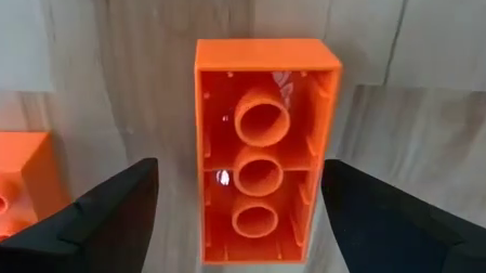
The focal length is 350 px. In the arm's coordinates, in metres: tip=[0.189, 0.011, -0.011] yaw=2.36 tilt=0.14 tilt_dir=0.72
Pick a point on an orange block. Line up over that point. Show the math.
Orange block: pixel (265, 167)
Going straight down, the gripper lands at: (247, 177)
Gap right in the image: about 0.004 m
Gap up in the image: about 0.013 m
Image right, in the arm's axes = (cos(yaw), sin(yaw)) = (cos(2.36), sin(2.36)) = (-0.710, 0.704)
Image up, in the arm's axes = (-sin(yaw), cos(yaw)) = (-0.704, -0.710)
Move = gap right * image right + gap up * image up = 0.004 * (-0.710, 0.704) + 0.013 * (-0.704, -0.710) = (-0.012, -0.006) m
New position = tip + move = (0.189, 0.011) + (-0.012, -0.006) = (0.177, 0.005) m
Distance to move = sqrt((-0.012)^2 + (-0.006)^2) = 0.013 m
Lined up to begin with (within 0.02 m)? 0.013 < 0.02, so yes
